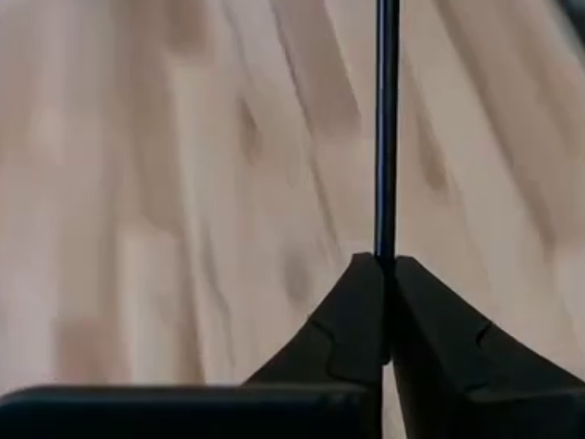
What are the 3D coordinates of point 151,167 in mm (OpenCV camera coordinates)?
(-97, -36, 364)

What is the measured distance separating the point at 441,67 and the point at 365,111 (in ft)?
0.229

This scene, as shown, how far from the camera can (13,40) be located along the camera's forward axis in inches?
16.88

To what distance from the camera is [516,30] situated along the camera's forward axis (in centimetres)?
37.8

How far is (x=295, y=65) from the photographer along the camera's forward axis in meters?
0.387

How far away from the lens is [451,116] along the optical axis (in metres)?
0.353

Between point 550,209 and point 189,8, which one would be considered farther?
point 189,8

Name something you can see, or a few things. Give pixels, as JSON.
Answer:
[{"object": "thin dark brush", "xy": [386, 100]}]

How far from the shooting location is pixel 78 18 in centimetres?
43.2

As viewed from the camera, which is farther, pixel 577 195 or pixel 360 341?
pixel 577 195

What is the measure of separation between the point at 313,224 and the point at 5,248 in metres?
0.201

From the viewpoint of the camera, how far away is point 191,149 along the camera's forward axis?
366 mm

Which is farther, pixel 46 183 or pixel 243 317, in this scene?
pixel 46 183

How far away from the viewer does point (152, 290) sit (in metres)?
0.327

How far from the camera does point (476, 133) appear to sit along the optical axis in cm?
34.6

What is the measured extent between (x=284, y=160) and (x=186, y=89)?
0.099 m

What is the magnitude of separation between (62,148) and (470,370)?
374 mm

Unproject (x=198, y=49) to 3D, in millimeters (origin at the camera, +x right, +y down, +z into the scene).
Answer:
(-72, -132, 404)
